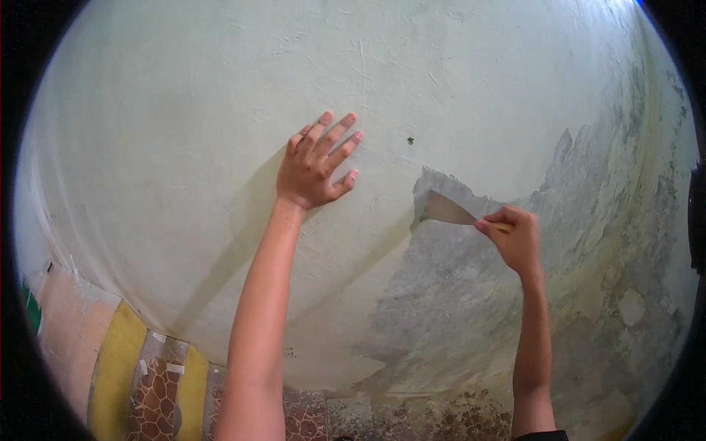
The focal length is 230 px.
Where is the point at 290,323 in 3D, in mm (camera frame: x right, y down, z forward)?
(-196, 296, 554)

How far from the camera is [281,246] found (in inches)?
10.93

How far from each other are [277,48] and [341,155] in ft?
0.633

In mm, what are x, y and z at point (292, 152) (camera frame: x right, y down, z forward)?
(-98, -92, 303)

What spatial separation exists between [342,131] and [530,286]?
363mm

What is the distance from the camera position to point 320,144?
30.0cm

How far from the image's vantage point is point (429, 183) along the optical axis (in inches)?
14.92

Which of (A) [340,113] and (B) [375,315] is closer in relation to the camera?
(A) [340,113]

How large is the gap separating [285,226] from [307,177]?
0.077 metres

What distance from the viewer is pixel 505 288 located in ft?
1.954

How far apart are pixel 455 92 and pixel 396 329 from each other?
64.8 cm

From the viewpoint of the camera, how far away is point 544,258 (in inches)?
21.46

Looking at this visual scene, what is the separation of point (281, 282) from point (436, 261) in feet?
1.159

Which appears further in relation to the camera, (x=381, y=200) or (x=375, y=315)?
(x=375, y=315)

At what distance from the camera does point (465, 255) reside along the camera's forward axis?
0.486 meters

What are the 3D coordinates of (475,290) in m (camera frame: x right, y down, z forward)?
(0.332, 0.213, 0.572)

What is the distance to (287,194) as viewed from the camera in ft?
1.089

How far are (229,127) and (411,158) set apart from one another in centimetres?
29.9

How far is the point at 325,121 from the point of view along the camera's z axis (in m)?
0.299

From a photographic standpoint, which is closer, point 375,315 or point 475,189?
point 475,189

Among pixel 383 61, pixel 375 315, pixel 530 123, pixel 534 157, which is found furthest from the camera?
pixel 375 315

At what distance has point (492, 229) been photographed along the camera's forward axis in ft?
0.995

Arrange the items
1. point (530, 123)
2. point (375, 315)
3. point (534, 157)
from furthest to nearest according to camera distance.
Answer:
point (375, 315) > point (534, 157) > point (530, 123)
